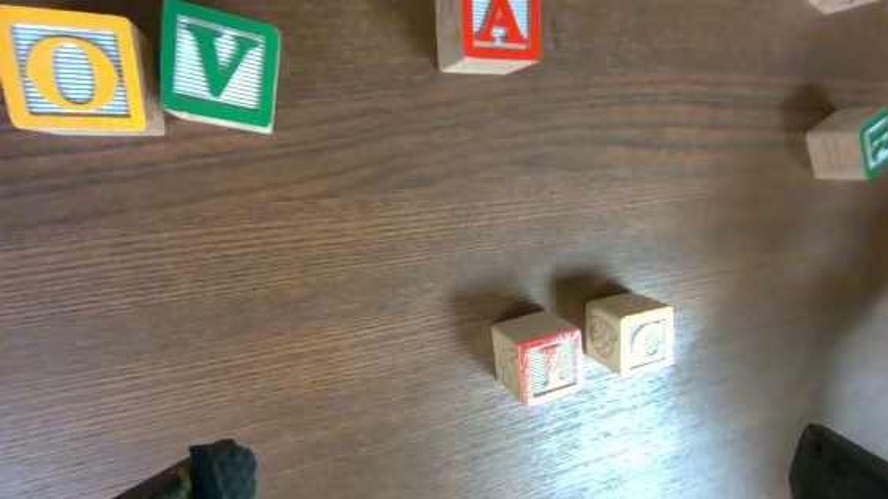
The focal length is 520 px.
Depth aside, aligning with the block at pixel 218,46 needs a move of 83 millimetres left and 69 millimetres up.
The gripper's remaining advance to be level with the small cube at pixel 534,340 is 111 millimetres.
The small cube at pixel 534,340 lies to the gripper's right.
The fingertips would draw even with the block at pixel 218,46 after a forward move of 93 millimetres.
